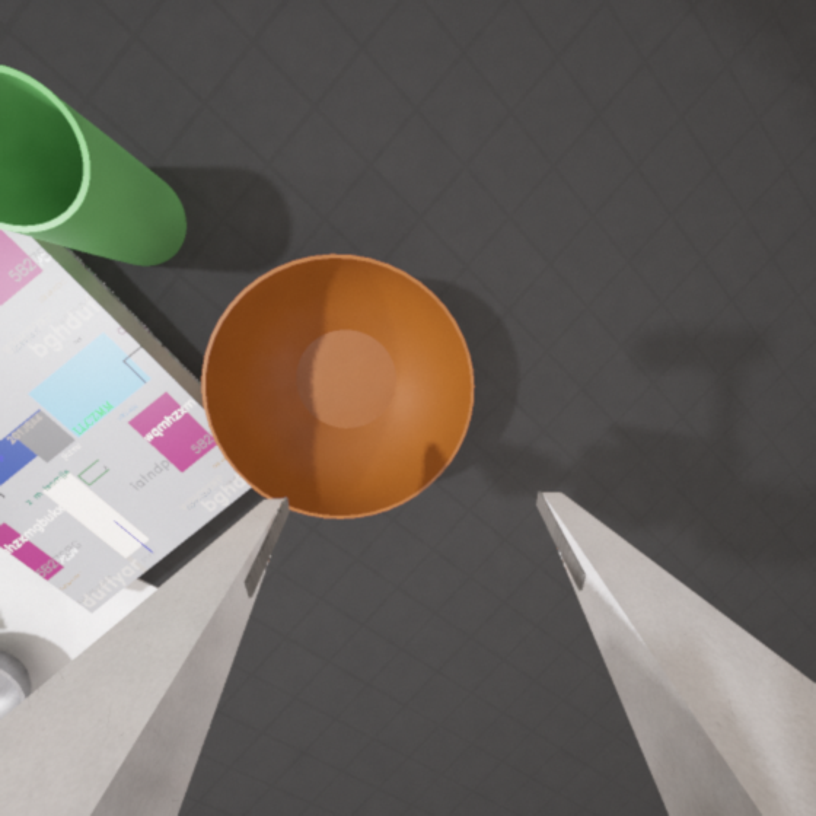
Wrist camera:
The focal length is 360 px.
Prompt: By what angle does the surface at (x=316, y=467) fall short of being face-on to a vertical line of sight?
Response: 55°

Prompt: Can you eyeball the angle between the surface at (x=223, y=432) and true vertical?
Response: 8°

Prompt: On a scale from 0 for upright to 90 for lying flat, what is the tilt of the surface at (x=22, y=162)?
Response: 0°

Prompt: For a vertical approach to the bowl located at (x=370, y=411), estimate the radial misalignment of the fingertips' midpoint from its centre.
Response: 0.037 m

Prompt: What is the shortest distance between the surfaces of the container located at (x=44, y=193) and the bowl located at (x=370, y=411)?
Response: 0.061 m

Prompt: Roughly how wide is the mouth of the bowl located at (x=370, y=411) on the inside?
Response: 0.145 m

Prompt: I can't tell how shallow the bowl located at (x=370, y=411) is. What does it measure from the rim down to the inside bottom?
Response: 0.064 m

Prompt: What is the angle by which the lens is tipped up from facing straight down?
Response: 15°

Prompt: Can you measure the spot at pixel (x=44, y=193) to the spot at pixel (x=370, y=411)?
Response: 0.216 m

